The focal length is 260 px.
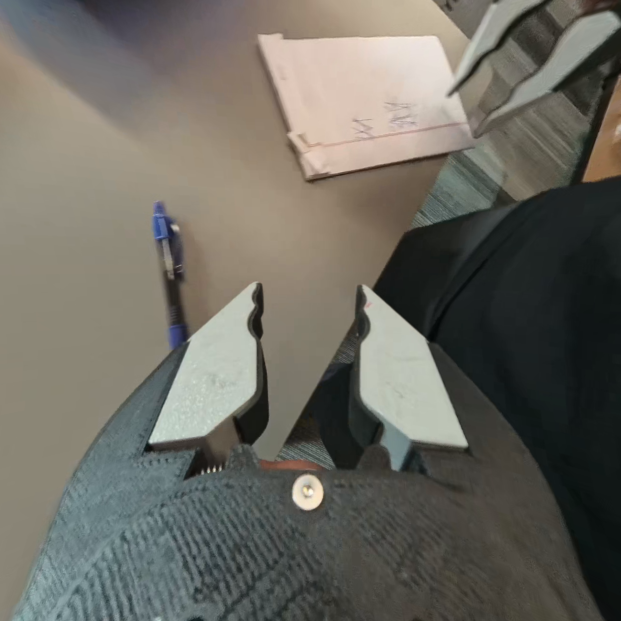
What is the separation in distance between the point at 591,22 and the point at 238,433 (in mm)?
328

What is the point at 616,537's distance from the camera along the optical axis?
0.422 feet

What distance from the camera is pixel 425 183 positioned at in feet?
0.860

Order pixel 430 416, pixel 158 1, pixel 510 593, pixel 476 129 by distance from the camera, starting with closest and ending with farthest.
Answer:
pixel 510 593, pixel 430 416, pixel 158 1, pixel 476 129

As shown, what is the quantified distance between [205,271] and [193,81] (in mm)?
154

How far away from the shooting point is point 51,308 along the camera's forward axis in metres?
0.165

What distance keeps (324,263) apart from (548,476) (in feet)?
0.658

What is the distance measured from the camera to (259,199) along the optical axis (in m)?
0.212

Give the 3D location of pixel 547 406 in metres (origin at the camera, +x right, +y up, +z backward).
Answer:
(0.146, -0.059, -0.160)

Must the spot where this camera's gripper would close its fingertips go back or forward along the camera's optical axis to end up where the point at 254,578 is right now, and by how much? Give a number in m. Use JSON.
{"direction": "back", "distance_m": 0.112}

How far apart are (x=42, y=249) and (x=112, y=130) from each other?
97 mm

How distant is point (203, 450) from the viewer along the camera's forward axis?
6.2 cm

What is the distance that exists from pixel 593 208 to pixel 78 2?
0.411 m

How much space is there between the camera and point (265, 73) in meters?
0.226

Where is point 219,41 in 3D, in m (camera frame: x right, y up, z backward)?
(-0.076, 0.224, -0.217)

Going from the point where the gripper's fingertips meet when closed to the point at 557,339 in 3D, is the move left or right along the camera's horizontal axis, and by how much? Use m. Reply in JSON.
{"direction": "right", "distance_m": 0.160}

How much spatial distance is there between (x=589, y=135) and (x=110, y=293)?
2.545m

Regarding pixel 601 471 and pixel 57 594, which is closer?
pixel 57 594

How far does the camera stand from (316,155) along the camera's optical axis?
0.226m

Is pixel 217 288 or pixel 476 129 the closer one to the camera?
pixel 217 288

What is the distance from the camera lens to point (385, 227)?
243 mm

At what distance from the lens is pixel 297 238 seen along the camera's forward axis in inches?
8.53

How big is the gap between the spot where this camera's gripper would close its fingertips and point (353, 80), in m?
0.230

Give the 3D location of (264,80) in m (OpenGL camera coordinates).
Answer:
(-0.040, 0.199, -0.225)

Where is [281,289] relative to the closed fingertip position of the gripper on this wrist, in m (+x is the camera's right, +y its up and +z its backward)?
(-0.023, 0.001, -0.056)

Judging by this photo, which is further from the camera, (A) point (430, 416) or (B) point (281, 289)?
(B) point (281, 289)

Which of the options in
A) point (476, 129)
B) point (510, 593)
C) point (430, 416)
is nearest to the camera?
point (510, 593)
